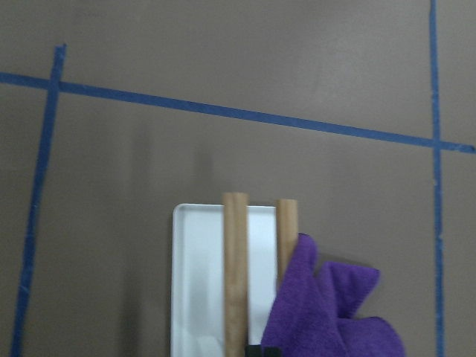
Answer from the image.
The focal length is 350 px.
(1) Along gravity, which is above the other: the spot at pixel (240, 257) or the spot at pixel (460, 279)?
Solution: The spot at pixel (240, 257)
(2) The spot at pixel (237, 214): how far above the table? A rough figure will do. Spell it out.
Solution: Thirteen centimetres
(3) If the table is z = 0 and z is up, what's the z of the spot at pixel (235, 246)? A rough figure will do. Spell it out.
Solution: Thirteen centimetres
